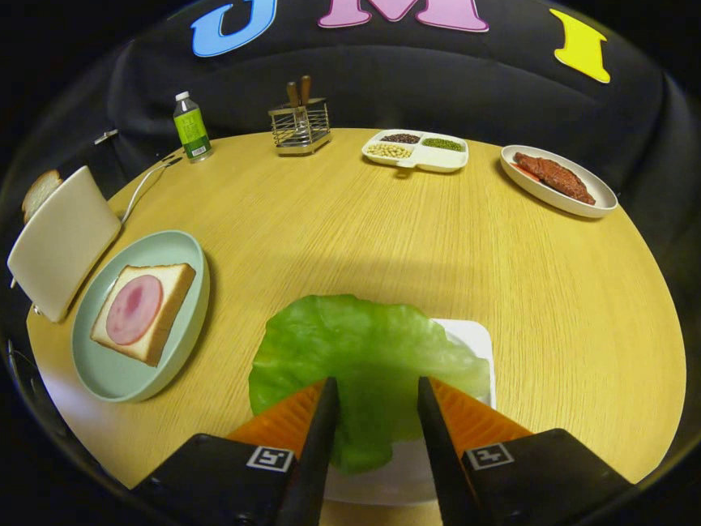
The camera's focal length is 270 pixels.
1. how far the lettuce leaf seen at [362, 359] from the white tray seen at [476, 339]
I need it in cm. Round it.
8 centimetres
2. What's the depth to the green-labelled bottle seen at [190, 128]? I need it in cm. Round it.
43 centimetres
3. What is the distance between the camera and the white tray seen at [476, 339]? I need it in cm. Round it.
16 centimetres
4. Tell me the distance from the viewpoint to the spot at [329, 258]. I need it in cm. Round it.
24 centimetres
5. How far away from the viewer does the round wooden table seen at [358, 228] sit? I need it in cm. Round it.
26 centimetres
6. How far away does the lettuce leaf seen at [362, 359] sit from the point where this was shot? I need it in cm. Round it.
14 centimetres
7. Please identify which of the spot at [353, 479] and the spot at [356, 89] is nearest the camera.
the spot at [353, 479]
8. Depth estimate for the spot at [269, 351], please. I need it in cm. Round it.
15 centimetres
